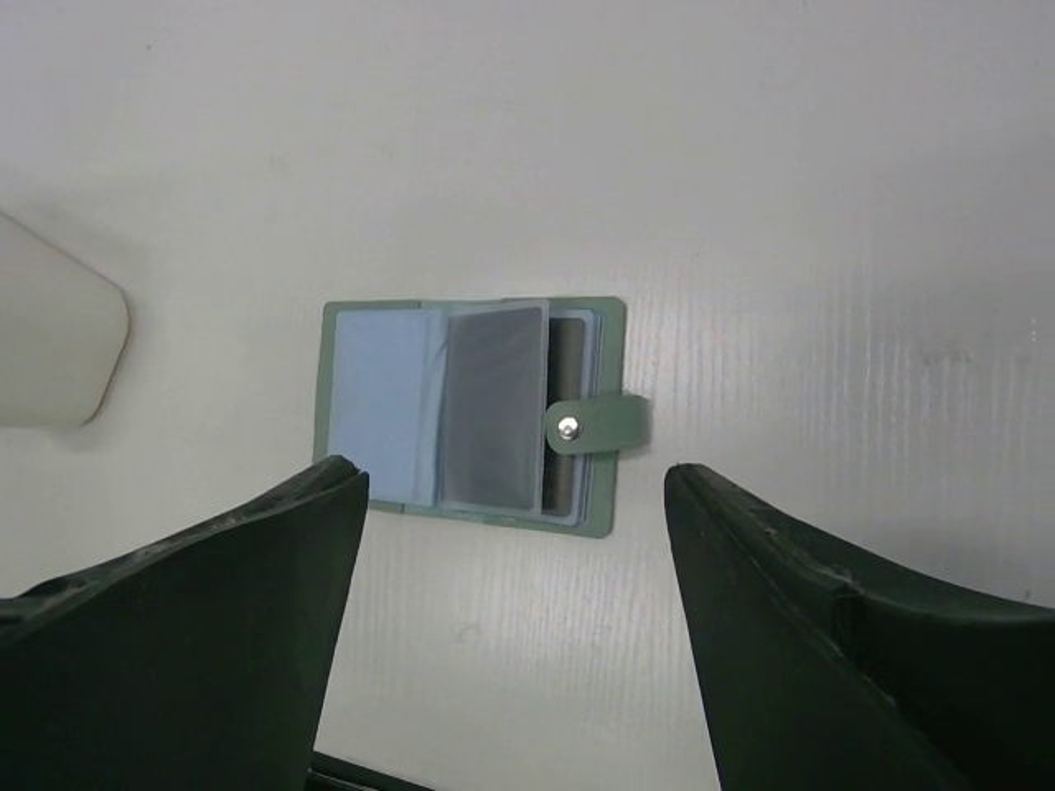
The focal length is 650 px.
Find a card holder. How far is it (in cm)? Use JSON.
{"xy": [445, 396], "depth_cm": 30.3}
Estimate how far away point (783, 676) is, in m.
0.08
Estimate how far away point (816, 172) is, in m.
0.26
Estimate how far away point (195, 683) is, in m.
0.07
